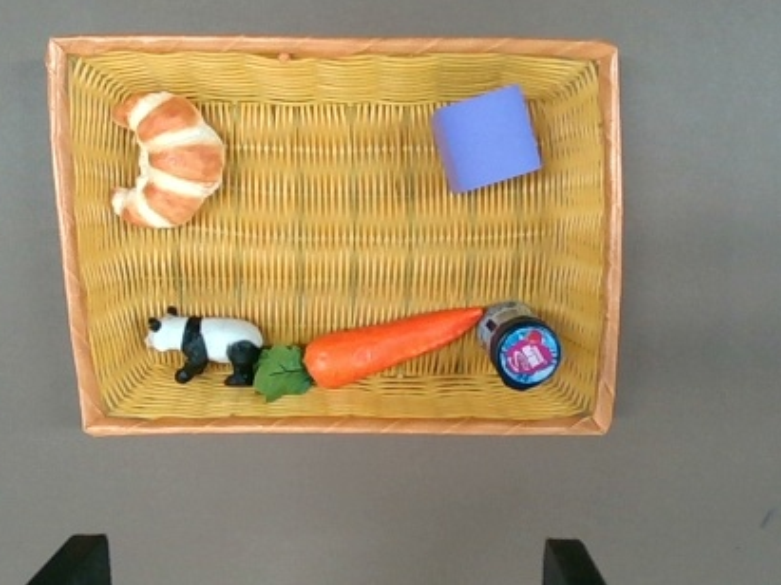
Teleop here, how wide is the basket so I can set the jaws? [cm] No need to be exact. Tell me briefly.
The basket has a width of 28 cm.
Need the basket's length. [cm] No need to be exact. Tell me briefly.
The overall length of the basket works out to 40 cm.
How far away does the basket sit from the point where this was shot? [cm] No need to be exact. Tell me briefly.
The range from the camera to the basket is 58 cm.
